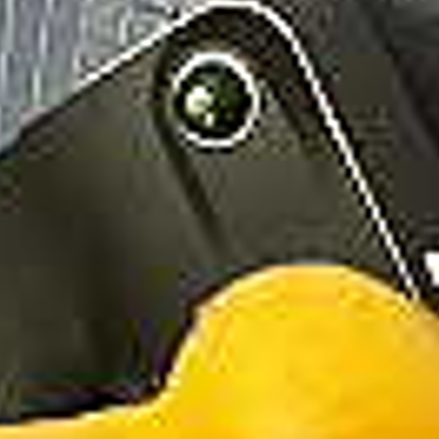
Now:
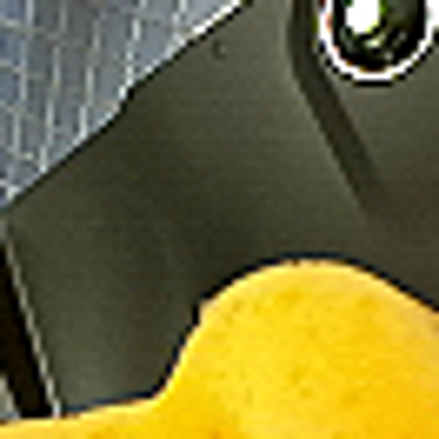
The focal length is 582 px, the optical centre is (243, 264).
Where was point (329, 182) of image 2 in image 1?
[184, 223]
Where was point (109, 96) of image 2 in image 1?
[22, 94]
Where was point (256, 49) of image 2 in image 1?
[124, 109]
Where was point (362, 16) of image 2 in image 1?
[198, 103]
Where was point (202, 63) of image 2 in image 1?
[83, 114]
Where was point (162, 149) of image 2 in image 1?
[52, 184]
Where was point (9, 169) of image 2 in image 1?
out of view
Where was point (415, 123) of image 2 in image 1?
[245, 183]
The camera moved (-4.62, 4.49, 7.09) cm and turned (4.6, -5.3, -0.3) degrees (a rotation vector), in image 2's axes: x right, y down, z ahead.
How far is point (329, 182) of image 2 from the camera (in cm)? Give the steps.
Match in image 1: (184, 223)
Lens distortion: small
With the camera's turn undone = (184, 223) rotated by (-4.6, 5.3, 0.3) degrees = (238, 270)
Disparity in x = 238 − 329 = -91 px
Pixels from centre = 238 − 243 = -5 px
Depth = (focal length × move right − pixels from centre × move ahead) ÷ disparity = (582 × (-4.62) − (-5) × 7.09) ÷ (-91) = (-2688.84 − (-35.45)) ÷ (-91) = -2653.39 ÷ (-91) = 29.2 cm
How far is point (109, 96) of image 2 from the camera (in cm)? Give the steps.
Match in image 1: (22, 94)
Lens distortion: small
With the camera's turn undone = (22, 94) rotated by (-4.6, 5.3, 0.3) degrees = (86, 147)
Disparity in y = 147 − 96 = 51 px
Pixels from centre = 147 − 264 = -117 px
Depth = (focal length × move down − pixels from centre × move ahead) ÷ disparity = (582 × 4.49 − (-117) × 7.09) ÷ 51 = (2613.18 − (-829.53)) ÷ 51 = 3442.71 ÷ 51 = 67.5 cm
